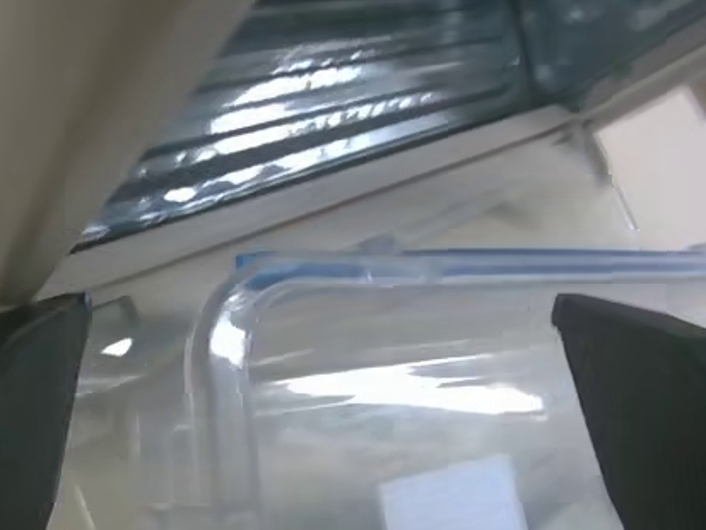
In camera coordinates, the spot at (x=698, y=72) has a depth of 27.0 centimetres.
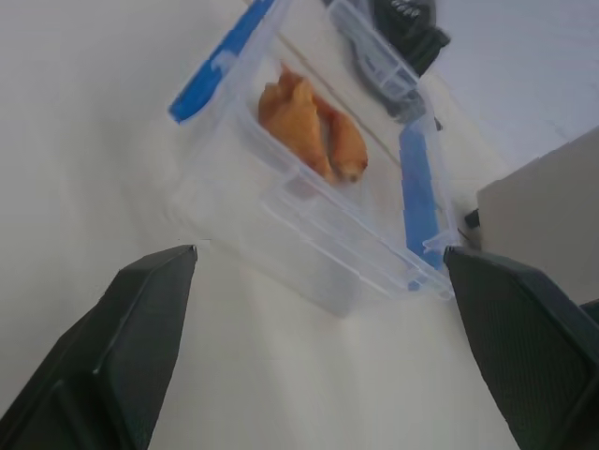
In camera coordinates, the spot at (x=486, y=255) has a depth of 8.8 centimetres.
